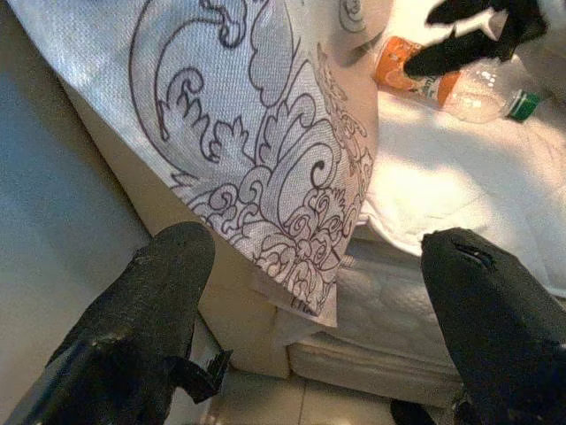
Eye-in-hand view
Question: Which is at a greater distance from the camera, the green cap at column 523, row 105 or pixel column 228, row 165?
Answer: the green cap at column 523, row 105

Question: If you stretched a string from pixel column 162, row 406 straight to the green cap at column 523, row 105, how long would it be?
Answer: 18.6 inches

Question: Along the viewing direction, how far away is pixel column 162, row 406?
Answer: 2.8 inches

Question: Pixel column 462, row 128 or pixel column 148, row 312, farther from camera?
Answer: pixel column 462, row 128

Question: If I drew a straight line from pixel column 257, row 256 to pixel column 462, row 128, how long would it be?
Answer: 12.6 inches

Question: What's farther from the viewpoint: pixel column 257, row 256 or pixel column 158, row 343?
Answer: pixel column 257, row 256

